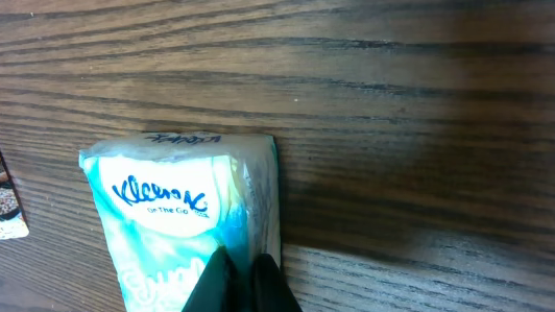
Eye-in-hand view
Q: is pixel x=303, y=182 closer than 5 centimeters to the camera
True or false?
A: False
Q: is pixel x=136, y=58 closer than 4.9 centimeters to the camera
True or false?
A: False
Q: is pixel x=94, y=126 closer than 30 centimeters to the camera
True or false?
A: True
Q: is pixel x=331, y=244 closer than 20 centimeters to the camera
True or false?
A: True
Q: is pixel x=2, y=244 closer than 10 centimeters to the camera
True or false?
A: False
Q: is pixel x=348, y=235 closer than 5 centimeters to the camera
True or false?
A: False
